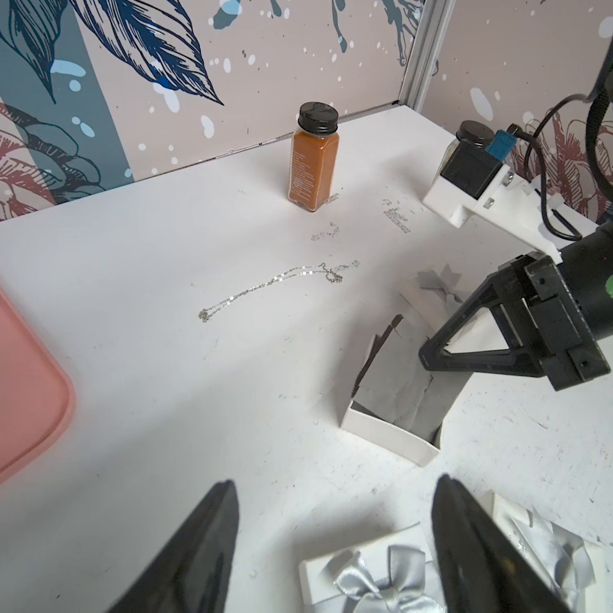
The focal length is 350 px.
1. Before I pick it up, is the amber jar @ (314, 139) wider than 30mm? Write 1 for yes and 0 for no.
1
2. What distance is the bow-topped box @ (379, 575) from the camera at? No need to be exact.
190mm.
